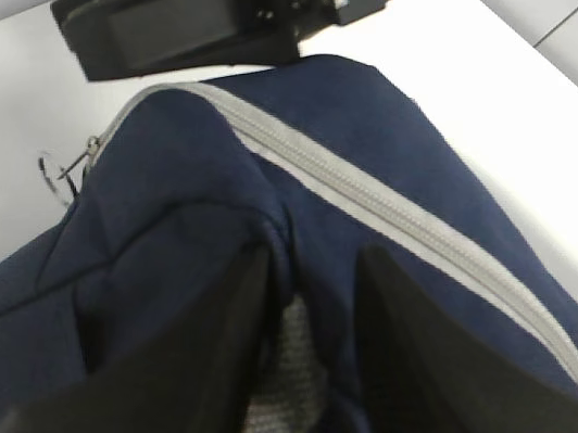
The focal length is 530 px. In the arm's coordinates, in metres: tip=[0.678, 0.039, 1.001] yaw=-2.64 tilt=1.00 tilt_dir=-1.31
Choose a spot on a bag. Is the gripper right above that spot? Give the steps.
Bag: pixel (278, 256)
Going straight down, the gripper lands at: (316, 295)
Gap right in the picture: about -0.013 m
Gap up in the picture: about 0.003 m
Picture right, in the arm's axes = (cos(yaw), sin(yaw)) = (cos(-2.64), sin(-2.64)) = (-0.877, -0.481)
Picture up, in the arm's axes = (-sin(yaw), cos(yaw)) = (0.481, -0.877)
Move = gap right * picture right + gap up * picture up = -0.013 * (-0.877, -0.481) + 0.003 * (0.481, -0.877) = (0.013, 0.004) m
Target = tip + move = (0.678, 0.039) + (0.013, 0.004) = (0.691, 0.043) m
Distance to move = sqrt(0.013^2 + 0.004^2) = 0.014 m
Lined up (within 0.02 m)? 0.014 < 0.02, so yes
